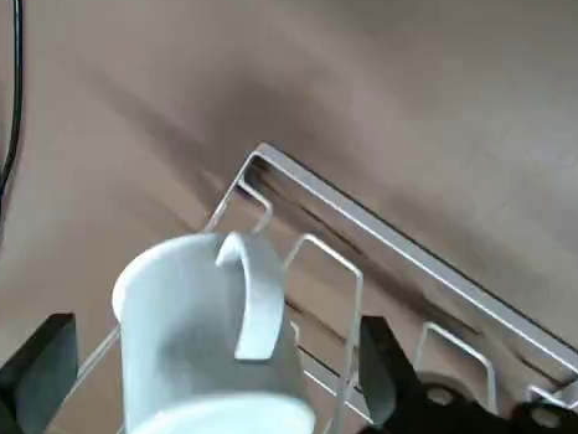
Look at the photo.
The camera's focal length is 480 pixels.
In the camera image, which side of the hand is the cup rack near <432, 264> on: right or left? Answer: right
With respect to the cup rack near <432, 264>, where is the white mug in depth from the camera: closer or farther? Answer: closer
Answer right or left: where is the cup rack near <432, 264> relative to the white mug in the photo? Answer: right
